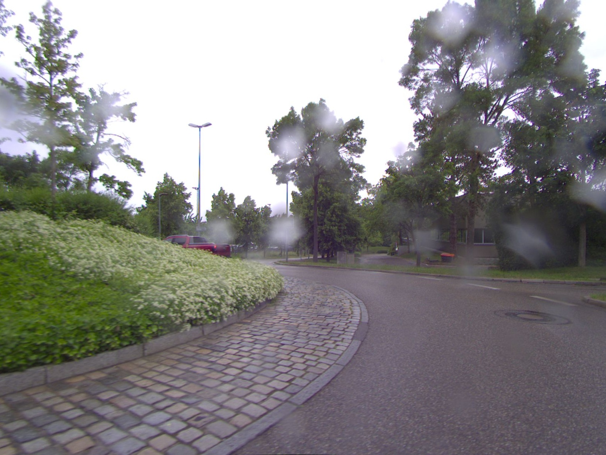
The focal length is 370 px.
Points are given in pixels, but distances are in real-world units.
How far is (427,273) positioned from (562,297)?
21.6 ft

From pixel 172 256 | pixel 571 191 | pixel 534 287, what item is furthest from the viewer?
pixel 571 191

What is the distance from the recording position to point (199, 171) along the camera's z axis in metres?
29.5

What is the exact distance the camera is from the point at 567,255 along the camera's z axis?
2319 cm

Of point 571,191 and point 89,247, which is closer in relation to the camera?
point 89,247

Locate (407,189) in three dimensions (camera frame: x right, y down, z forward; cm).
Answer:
(752, -266, 2691)

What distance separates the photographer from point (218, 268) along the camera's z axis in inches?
268

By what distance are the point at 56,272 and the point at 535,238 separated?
2508 centimetres

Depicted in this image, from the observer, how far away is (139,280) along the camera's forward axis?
549 centimetres

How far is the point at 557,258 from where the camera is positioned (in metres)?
22.9

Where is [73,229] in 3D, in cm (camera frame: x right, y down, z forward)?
(-443, 3, 714)

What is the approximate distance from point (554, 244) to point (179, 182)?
32886 mm

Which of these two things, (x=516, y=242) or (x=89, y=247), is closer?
(x=89, y=247)

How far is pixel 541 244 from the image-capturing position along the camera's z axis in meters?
23.6

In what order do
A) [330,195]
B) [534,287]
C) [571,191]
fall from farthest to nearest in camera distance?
[330,195] → [571,191] → [534,287]

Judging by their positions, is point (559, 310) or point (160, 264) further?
point (559, 310)

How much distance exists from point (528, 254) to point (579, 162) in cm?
578

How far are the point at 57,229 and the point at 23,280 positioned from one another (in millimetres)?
2461

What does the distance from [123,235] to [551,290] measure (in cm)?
1118

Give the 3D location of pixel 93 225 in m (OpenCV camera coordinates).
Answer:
(-4.43, -0.04, 7.83)

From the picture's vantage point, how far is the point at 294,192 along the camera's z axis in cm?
4324

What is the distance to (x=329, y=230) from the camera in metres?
31.2

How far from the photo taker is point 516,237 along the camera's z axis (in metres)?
23.1
